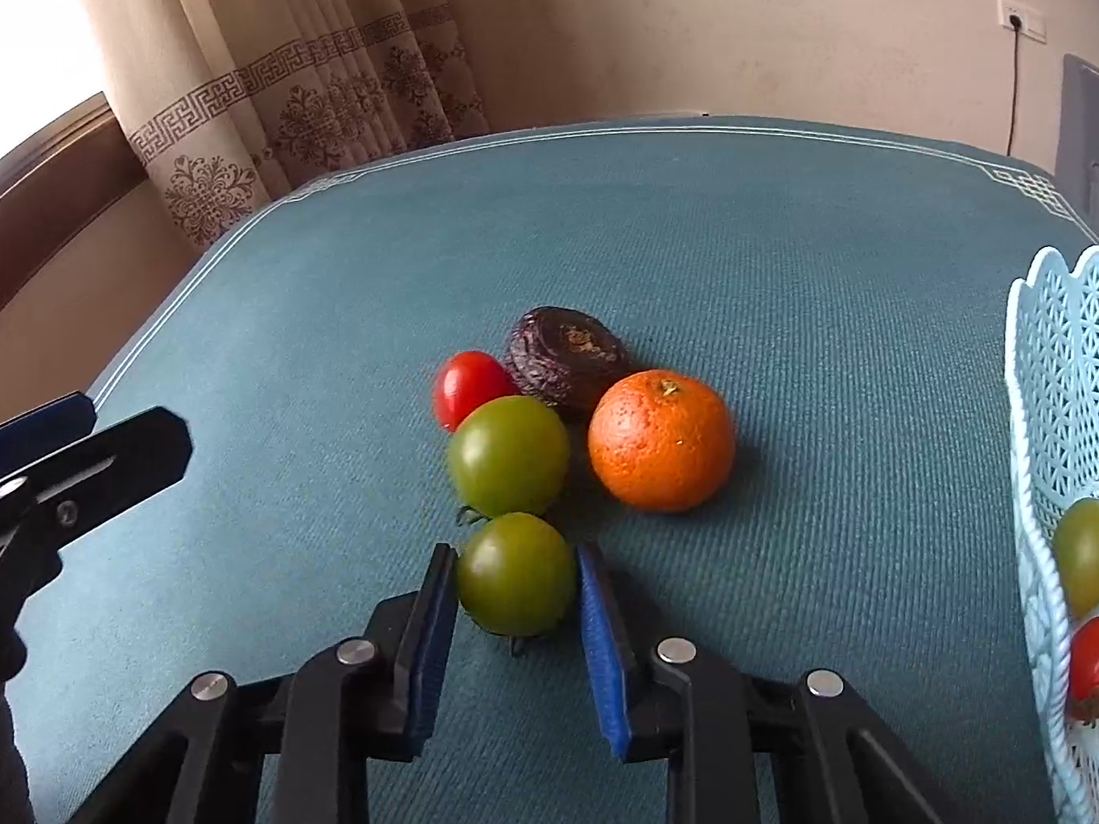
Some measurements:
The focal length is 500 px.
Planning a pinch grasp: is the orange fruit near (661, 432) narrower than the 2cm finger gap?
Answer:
No
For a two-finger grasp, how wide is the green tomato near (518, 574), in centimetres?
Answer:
2.9cm
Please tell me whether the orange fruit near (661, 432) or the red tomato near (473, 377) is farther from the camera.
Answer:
The red tomato
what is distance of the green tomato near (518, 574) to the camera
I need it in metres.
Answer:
0.107m
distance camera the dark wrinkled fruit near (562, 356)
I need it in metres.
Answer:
0.149m
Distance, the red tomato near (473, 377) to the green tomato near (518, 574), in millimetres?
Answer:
68mm
